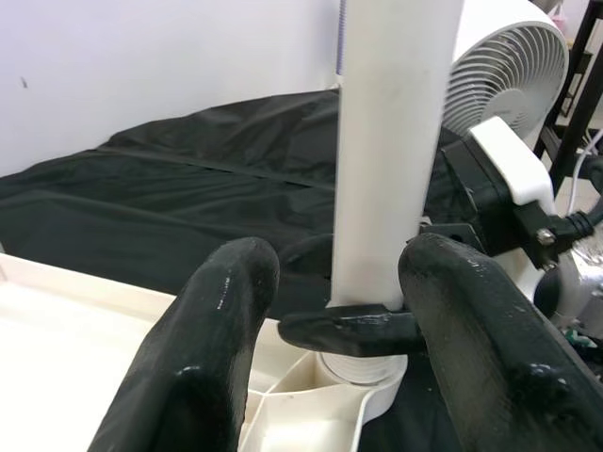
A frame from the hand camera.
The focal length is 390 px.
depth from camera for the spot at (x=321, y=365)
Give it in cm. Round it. 23
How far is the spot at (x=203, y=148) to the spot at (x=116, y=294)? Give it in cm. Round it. 35
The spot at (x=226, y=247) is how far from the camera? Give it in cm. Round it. 9
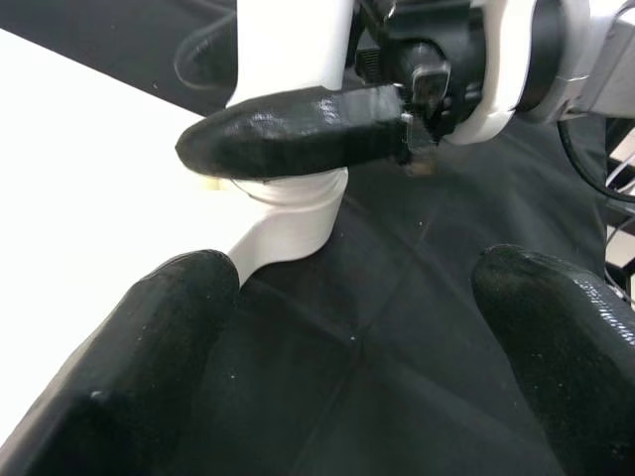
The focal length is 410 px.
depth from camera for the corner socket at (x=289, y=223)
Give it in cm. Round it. 19
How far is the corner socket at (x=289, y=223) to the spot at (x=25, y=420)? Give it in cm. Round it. 14
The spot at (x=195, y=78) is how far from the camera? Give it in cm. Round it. 16
